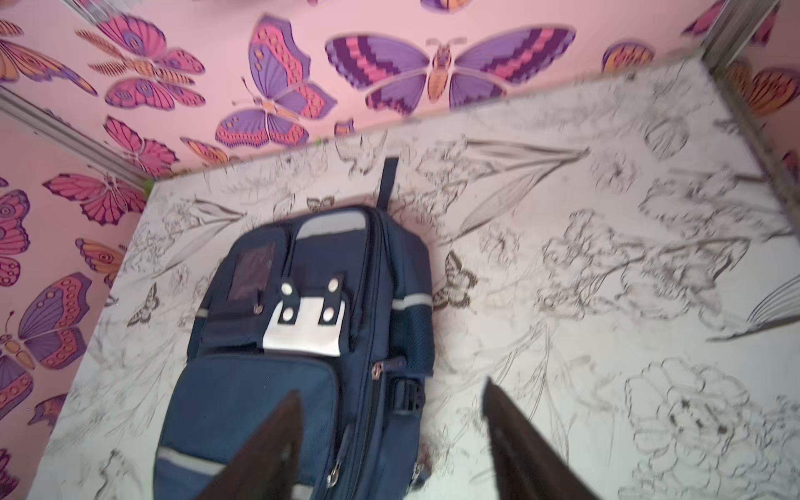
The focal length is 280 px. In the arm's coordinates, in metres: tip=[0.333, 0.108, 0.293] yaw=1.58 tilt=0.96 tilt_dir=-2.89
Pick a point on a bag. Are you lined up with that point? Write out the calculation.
Bag: at (259, 390)
Where the gripper would land, going straight down: (467, 393)
Error right in the image ≈ -0.216 m
Error up in the image ≈ 0.004 m
Image right, in the arm's axes = (cos(yaw), sin(yaw)) = (cos(1.58), sin(1.58)) = (-0.009, 1.000)
Image up, in the arm's axes = (-sin(yaw), cos(yaw)) = (-1.000, -0.009)
Move = error right × image right + error up × image up = -0.216 × (-0.009, 1.000) + 0.004 × (-1.000, -0.009) = (-0.002, -0.216) m
Target = tip + move = (0.333, 0.108) + (-0.002, -0.216) = (0.331, -0.108) m
Distance to move = √((-0.002)² + (-0.216)²) = 0.216 m
Lined up (within 0.02 m)? 0.216 ≥ 0.02, so no
